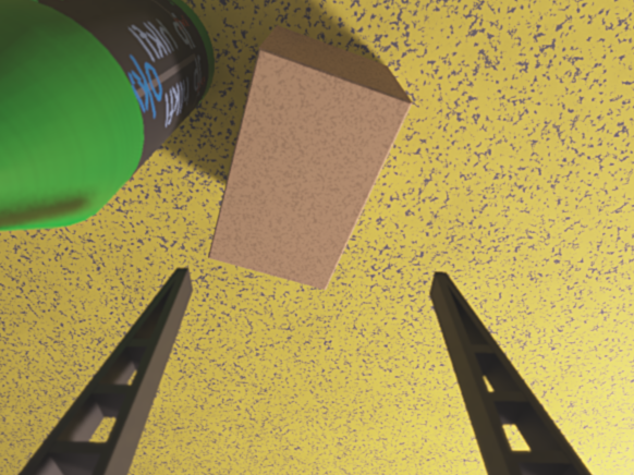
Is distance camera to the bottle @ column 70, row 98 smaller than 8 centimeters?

No

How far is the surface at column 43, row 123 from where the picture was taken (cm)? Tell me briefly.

That's 10.0 centimeters.

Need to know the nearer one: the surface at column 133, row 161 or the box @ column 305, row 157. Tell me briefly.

Should be the surface at column 133, row 161.

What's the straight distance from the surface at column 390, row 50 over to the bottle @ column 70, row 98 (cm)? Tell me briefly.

Approximately 16.9 centimeters.

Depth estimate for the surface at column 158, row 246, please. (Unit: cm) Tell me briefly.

I'd estimate 29.4 centimeters.

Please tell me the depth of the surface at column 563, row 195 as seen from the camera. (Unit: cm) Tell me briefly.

I'd say 26.9 centimeters.

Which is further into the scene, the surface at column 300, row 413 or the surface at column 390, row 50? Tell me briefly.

The surface at column 300, row 413 is farther.

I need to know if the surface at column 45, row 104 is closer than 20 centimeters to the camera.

Yes

